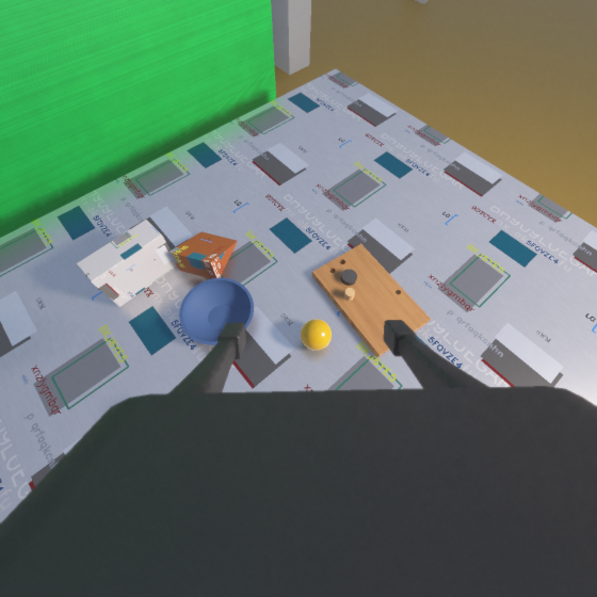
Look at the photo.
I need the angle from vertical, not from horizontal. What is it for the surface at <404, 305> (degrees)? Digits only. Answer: 90
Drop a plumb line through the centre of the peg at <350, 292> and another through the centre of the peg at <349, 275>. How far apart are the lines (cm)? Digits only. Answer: 2.5
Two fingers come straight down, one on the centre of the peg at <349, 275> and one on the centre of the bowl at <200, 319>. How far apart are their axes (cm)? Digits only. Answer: 16.3
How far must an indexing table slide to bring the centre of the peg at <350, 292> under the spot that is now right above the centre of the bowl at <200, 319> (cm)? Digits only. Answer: 15.5
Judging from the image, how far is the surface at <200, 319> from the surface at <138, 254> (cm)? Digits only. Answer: 10.0
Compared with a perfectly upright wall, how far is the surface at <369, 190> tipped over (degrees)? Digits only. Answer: 90
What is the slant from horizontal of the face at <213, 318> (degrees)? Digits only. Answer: 1
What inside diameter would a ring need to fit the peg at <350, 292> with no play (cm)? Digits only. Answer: 1.2
